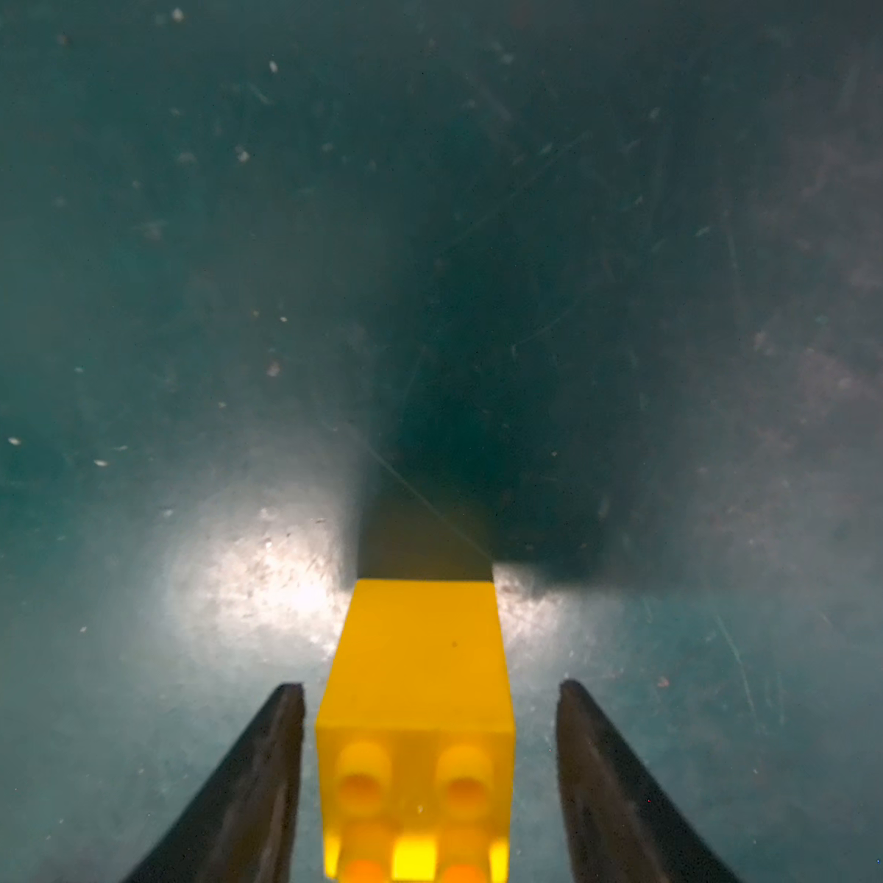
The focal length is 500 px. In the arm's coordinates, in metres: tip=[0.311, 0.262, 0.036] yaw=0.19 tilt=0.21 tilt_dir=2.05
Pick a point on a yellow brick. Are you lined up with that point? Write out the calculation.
Yellow brick: at (421, 650)
Spot straight below the gripper: (414, 717)
Gap right in the image ≈ 0.002 m
Gap up in the image ≈ 0.014 m
Image right, in the arm's axes = (cos(yaw), sin(yaw)) = (cos(0.19), sin(0.19)) = (0.982, 0.189)
Image up, in the arm's axes = (-sin(yaw), cos(yaw)) = (-0.189, 0.982)
Move = gap right * image right + gap up * image up = 0.002 * (0.982, 0.189) + 0.014 * (-0.189, 0.982) = (-0.001, 0.014) m
Goal = tip + move = (0.311, 0.262) + (-0.001, 0.014) = (0.310, 0.276) m
Distance to move = sqrt((-0.001)^2 + 0.014^2) = 0.014 m
Lined up (within 0.02 m)? 0.014 < 0.02, so yes
